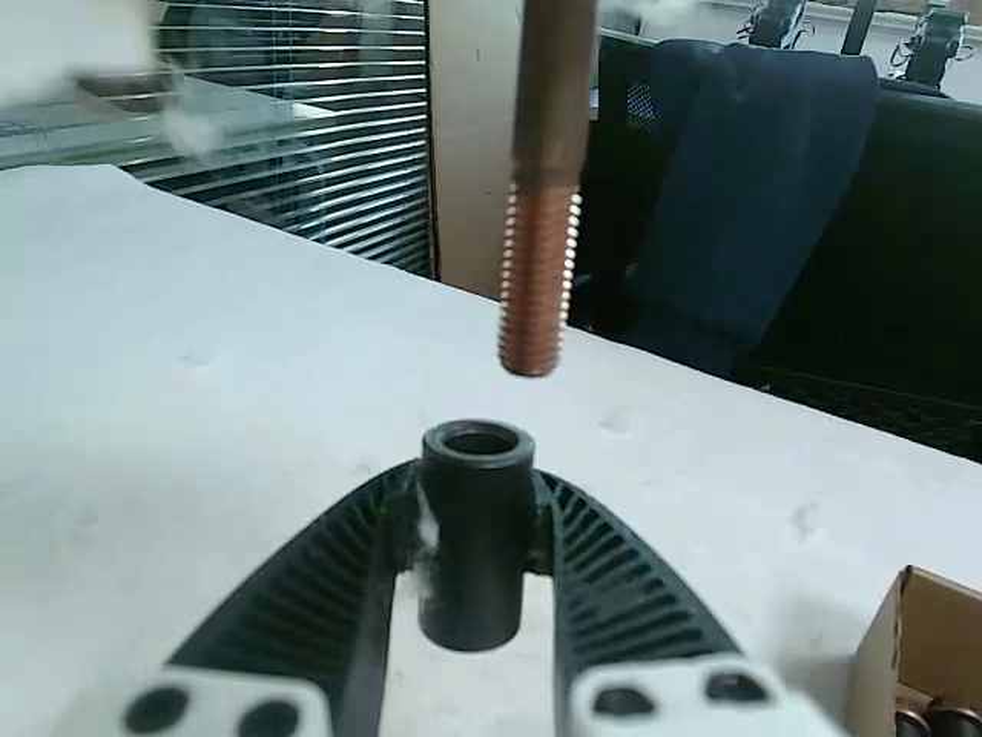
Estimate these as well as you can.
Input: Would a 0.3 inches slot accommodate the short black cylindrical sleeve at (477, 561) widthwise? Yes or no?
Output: no
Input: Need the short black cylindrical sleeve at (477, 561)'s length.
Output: about 1.7 inches
